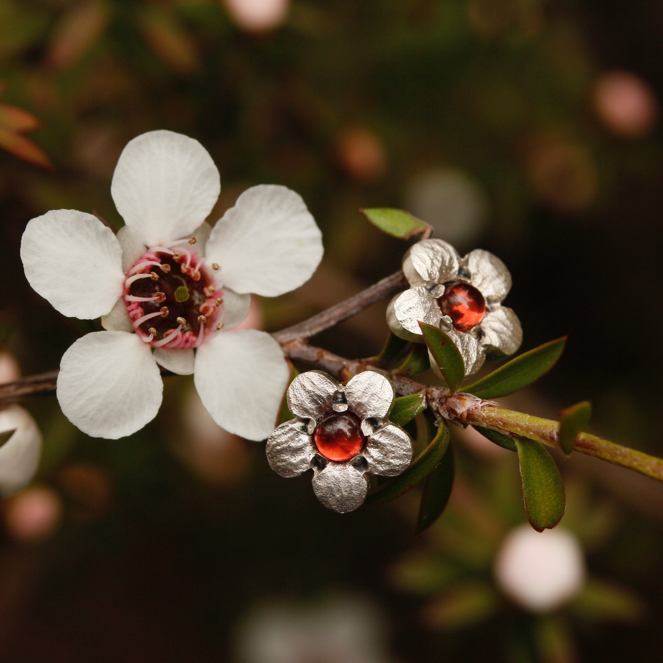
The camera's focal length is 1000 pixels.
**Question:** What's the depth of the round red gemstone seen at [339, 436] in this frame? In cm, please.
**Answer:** Depth: 5.5 cm.

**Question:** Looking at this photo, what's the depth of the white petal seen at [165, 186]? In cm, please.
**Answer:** Somewhere near 6.0 cm.

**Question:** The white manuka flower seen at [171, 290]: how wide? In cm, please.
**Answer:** Somewhere near 1.7 cm.

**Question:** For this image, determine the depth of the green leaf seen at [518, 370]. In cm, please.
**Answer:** Around 5.8 cm.

